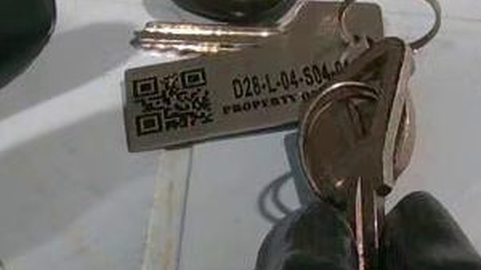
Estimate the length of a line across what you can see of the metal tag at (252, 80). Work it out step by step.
Real size ≈ 4.5 cm
Endpoints: (125, 128), (345, 46)
Size in pixels = sqrt((345 - 125)^2 + (128 - 46)^2) = 235 px
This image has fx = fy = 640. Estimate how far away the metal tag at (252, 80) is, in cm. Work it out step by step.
Distance from the camera = focal length * real size / size in pixels = 640 * 4.5 / 235 = 12.3 cm
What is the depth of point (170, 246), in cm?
10.6
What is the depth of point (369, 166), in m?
0.11
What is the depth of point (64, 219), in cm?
10.9
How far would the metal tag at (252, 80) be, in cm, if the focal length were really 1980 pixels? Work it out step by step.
Distance from the camera = focal length * real size / size in pixels = 1980 * 4.5 / 235 = 37.9 cm
